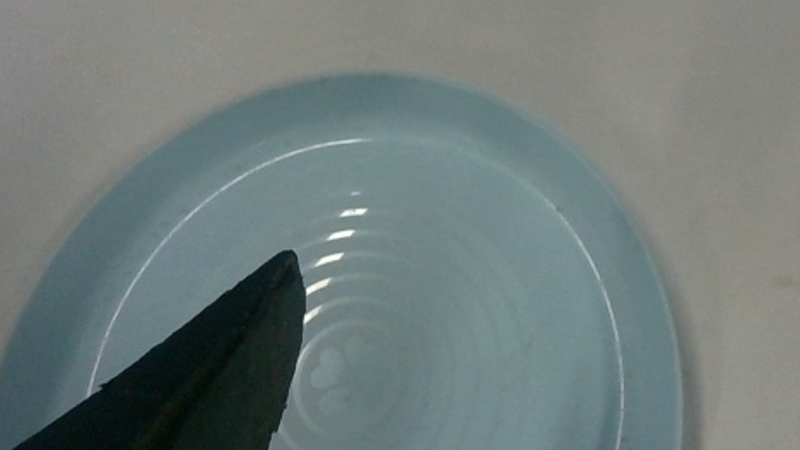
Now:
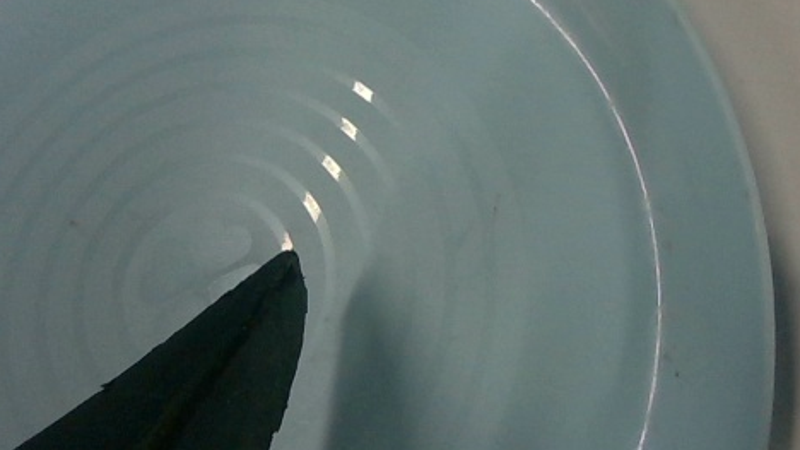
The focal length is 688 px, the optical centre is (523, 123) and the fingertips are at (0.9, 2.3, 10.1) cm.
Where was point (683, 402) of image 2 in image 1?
out of view
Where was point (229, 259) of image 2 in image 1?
[366, 364]
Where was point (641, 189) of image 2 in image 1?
[615, 336]
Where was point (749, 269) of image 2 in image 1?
[671, 390]
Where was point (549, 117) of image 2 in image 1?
[563, 287]
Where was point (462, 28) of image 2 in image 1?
[513, 228]
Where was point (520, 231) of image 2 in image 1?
[543, 358]
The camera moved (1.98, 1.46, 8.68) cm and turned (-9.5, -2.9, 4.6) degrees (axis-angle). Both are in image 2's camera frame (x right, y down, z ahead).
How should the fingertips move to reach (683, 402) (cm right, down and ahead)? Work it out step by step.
Match in image 1: out of view, so can't triangulate
Estimated depth ≈ 10.3 cm
Right of the camera = (x - centre x) * depth / focal length = (683 - 523) * 10.3 / 688 = 2.4 cm
Down from the camera = (y - centre y) * depth / focal length = (402 - 123) * 10.3 / 688 = 4.2 cm
From the fingertips = (right, down, depth) - fingertips = (2.4, 4.2, 10.3) - (0.9, 2.3, 10.1) = (1.5, 1.9, 0.2) cm
If I closed now, would that point be between the fingertips? maybe
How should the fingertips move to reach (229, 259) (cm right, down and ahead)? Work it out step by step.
Match in image 1: (366, 364)
Lens distortion: small
Without the rotation = (366, 364) rotated by (9.5, 2.9, -4.6) degrees = (423, 250)
Disparity in x = 423 - 229 = 194 px
Pixels from centre = 423 - 523 = -100 px
Depth = (focal length * move right - pixels from centre * move ahead) / disparity = (688 * 1.98 - (-100) * 8.68) / 194 = (1362.24 - (-868)) / 194 = 2230.24 / 194 = 11.5 cm
Right of the camera = (x - centre x) * depth / focal length = (229 - 523) * 11.5 / 688 = -4.9 cm
Down from the camera = (y - centre y) * depth / focal length = (259 - 123) * 11.5 / 688 = 2.3 cm
From the fingertips = (right, down, depth) - fingertips = (-4.9, 2.3, 11.5) - (0.9, 2.3, 10.1) = (-5.8, 0.0, 1.4) cm
If I closed now, would that point be between the fingertips? no
